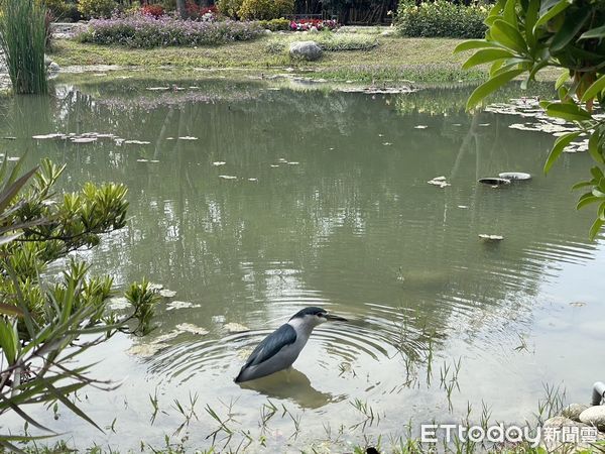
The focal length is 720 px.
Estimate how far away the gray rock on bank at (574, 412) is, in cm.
358.2
